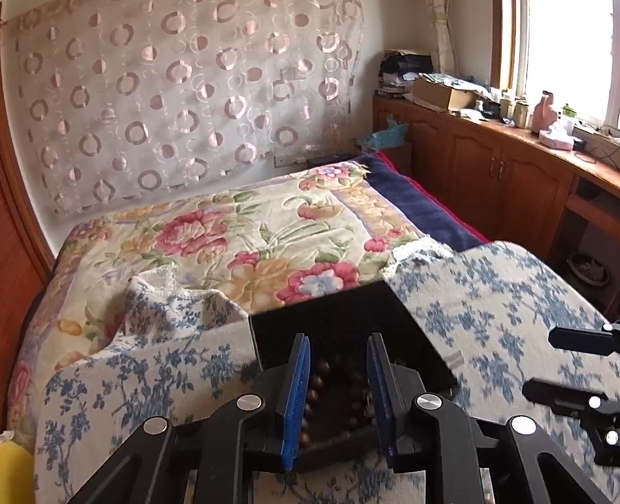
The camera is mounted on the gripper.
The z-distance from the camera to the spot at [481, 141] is one thousand two hundred eighty-eight millimetres.
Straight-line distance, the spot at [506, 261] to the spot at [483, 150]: one thousand two hundred one millimetres.
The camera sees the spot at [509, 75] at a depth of one thousand three hundred ninety-six millimetres.
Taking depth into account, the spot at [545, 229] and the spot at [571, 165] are three hundred twenty-four millimetres apart.
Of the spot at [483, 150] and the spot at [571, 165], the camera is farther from the spot at [483, 150].
